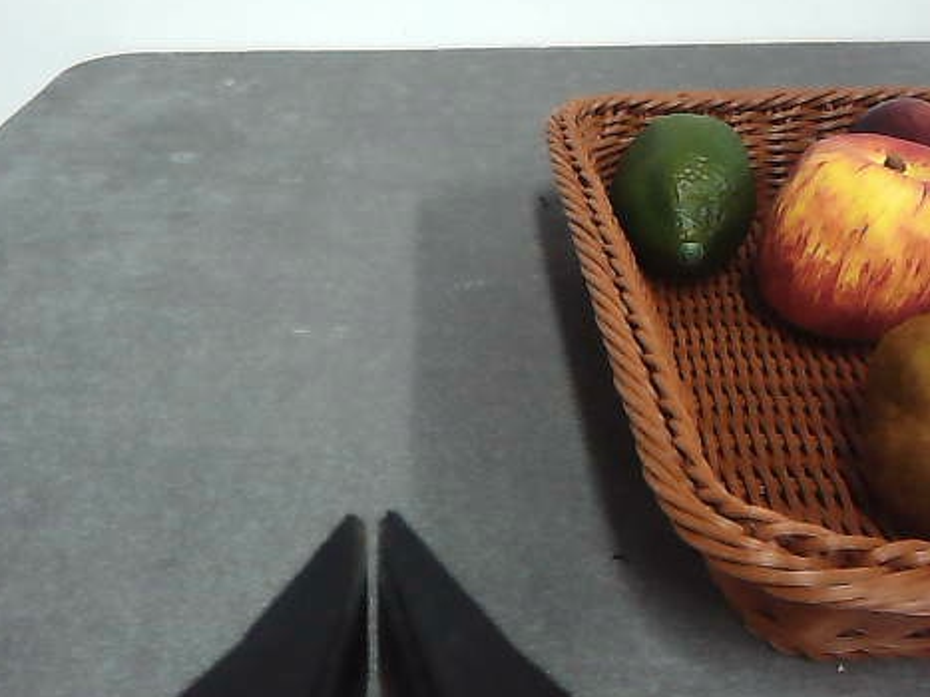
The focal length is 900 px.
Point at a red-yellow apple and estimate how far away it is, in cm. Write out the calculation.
Position in the image: (873, 232)
Edge pixels: (847, 337), (897, 140)
Span in the image = √((897 − 847)² + (337 − 140)²) = 203 px
Actual span ≈ 7.3 cm
Depth = focal length × actual span / span in the image = 900 × 7.3 / 203 = 32.4 cm
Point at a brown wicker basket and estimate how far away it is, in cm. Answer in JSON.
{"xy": [741, 403], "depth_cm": 31.1}
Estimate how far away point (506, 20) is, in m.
0.695
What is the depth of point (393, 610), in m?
0.099
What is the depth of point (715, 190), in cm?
35.3
